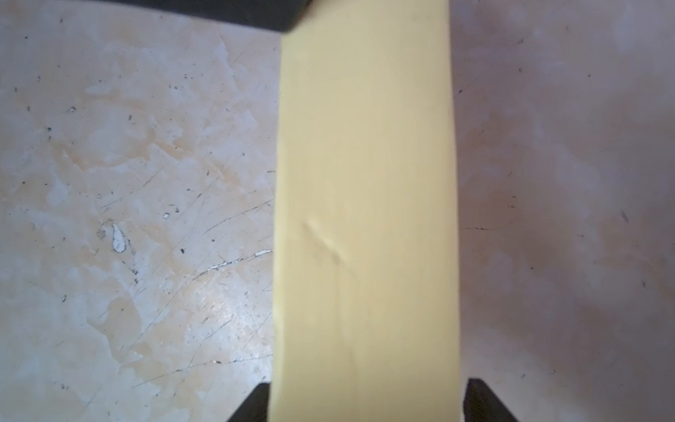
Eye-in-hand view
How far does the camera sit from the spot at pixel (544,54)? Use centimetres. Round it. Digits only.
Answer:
17
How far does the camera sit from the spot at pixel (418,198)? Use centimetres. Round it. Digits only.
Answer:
7
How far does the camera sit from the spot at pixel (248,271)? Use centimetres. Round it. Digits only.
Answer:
18
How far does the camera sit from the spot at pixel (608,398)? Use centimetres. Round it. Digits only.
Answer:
14
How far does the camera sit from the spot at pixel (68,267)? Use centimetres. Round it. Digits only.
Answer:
20
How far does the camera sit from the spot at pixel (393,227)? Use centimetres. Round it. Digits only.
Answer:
7
